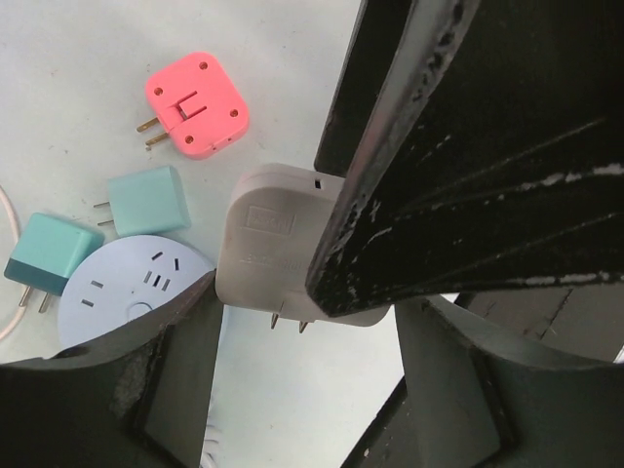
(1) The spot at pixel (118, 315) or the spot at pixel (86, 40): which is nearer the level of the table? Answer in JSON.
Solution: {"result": "spot at pixel (86, 40)"}
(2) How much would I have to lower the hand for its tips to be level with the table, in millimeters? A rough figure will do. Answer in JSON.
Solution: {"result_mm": 127}
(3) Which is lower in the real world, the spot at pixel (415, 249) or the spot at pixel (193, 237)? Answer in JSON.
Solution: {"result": "spot at pixel (193, 237)"}
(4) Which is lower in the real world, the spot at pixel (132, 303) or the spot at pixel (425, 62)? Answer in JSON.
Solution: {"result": "spot at pixel (132, 303)"}
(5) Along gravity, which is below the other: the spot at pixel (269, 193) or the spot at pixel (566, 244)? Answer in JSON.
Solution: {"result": "spot at pixel (269, 193)"}
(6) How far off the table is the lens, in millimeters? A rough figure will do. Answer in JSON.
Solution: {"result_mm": 277}
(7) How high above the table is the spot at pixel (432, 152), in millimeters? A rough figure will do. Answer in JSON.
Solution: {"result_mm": 213}
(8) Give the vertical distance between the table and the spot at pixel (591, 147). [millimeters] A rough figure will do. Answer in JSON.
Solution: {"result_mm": 220}
